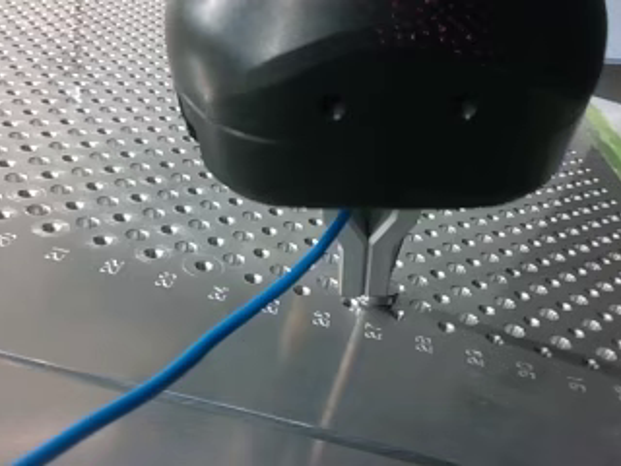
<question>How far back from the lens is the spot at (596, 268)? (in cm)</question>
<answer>31.7 cm</answer>
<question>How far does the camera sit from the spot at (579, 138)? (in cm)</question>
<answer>54.5 cm</answer>
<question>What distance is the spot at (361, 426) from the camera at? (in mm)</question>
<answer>179 mm</answer>
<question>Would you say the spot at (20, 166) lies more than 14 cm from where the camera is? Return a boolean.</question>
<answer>true</answer>
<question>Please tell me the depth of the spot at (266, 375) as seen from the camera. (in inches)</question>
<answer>7.4 in</answer>
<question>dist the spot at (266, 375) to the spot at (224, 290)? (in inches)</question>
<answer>1.8 in</answer>
